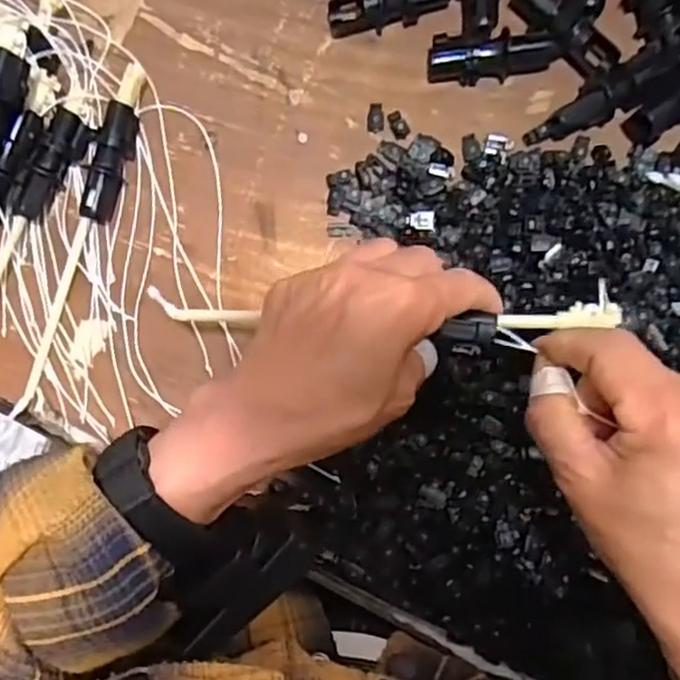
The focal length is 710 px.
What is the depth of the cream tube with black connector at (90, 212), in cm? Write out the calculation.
Edge pixels: (137, 64), (21, 414)
Actual size ~ 21.4 cm
Size in pixels = sqrt((137 - 21)**2 + (414 - 64)**2) = 369 px
Distance = focal length * actual size / size in pixels = 710 * 21.4 / 369 = 41.2 cm
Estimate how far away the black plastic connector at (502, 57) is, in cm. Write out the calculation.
Edge pixels: (427, 63), (562, 50)
Actual size ~ 7.5 cm
Size in pixels = sqrt((562 - 427)**2 + (63 - 50)**2) = 136 px
Distance = focal length * actual size / size in pixels = 710 * 7.5 / 136 = 39.2 cm
